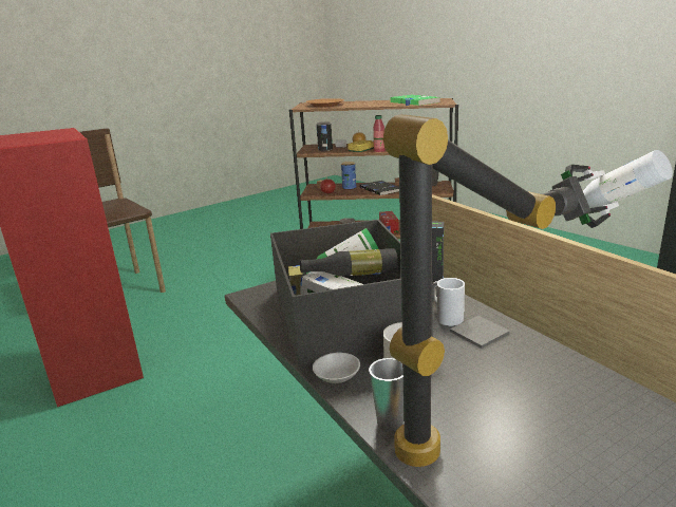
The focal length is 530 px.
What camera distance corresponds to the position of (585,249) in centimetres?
126.1

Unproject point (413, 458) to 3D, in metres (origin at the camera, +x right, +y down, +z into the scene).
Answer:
(0.121, 0.327, 0.844)

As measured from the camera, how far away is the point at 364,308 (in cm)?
111.9

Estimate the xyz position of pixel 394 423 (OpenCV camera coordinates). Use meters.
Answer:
(0.100, 0.296, 0.929)

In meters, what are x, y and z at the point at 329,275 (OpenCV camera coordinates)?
(-0.020, 0.051, 1.279)

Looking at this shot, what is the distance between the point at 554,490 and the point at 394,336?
1.094 ft

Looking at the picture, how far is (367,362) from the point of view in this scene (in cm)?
113.8

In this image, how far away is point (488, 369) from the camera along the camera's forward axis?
1083 mm

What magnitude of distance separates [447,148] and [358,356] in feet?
1.934

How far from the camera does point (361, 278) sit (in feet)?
5.025

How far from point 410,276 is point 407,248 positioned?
0.041m

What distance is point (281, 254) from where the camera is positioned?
1.458 metres

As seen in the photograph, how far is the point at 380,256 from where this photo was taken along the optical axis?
1279mm

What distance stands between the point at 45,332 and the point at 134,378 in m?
0.388

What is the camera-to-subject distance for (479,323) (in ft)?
4.065

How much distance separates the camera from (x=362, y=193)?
2448mm

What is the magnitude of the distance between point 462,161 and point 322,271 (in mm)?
624

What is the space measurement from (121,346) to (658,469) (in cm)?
191.4
